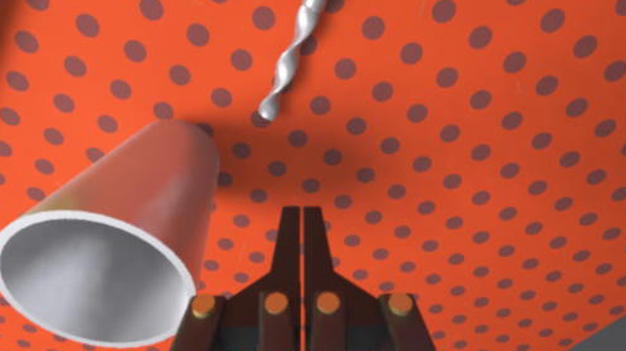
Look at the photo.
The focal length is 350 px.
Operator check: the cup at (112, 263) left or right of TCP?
Left.
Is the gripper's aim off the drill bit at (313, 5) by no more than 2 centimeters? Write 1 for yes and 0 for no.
0
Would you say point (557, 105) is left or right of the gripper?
Right.
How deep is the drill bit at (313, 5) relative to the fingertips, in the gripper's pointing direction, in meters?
About 0.075 meters.
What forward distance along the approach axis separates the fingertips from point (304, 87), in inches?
About 3.3 inches.
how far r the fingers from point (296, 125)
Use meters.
About 0.084 meters.
